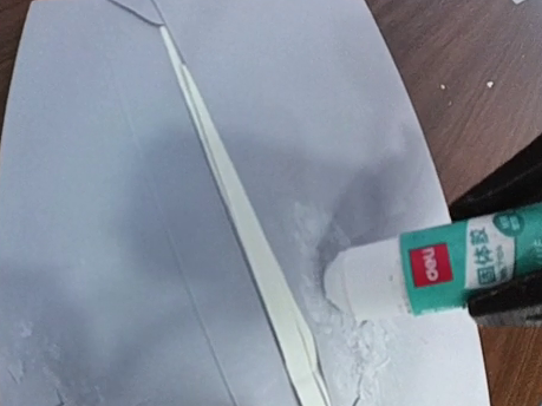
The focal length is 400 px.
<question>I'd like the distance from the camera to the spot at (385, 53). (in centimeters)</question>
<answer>Looks like 15.5 cm.</answer>
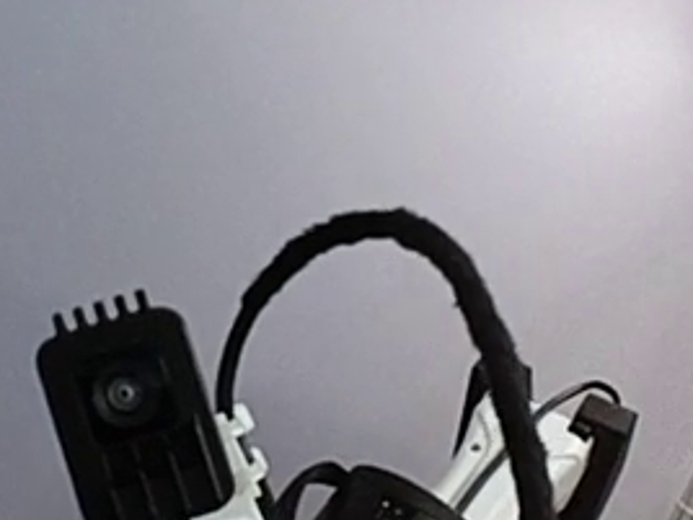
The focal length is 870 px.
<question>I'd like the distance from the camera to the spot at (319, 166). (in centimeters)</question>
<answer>Looks like 72.1 cm.</answer>
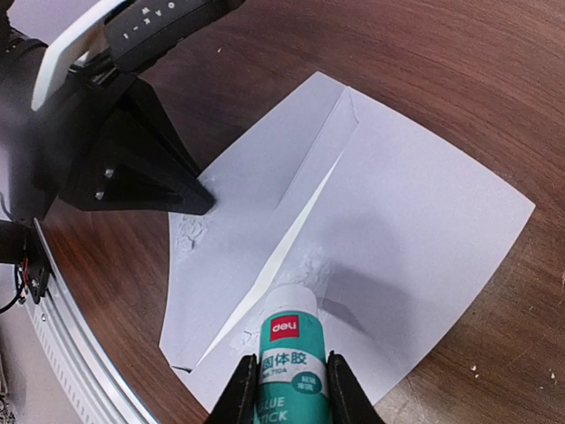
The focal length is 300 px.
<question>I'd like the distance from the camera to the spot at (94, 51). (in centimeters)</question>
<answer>Looks like 9.9 cm.</answer>
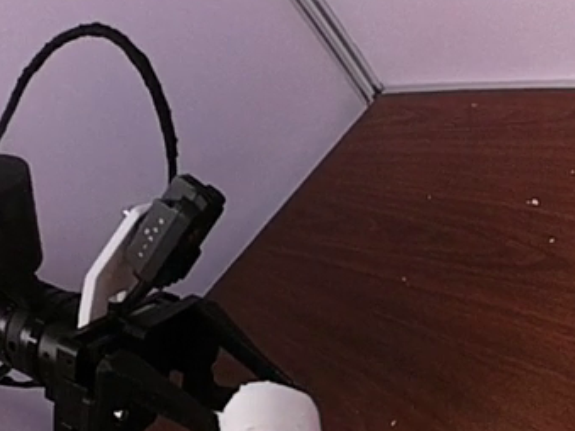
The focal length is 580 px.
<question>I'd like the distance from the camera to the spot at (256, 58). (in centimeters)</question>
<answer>Looks like 79.5 cm.</answer>
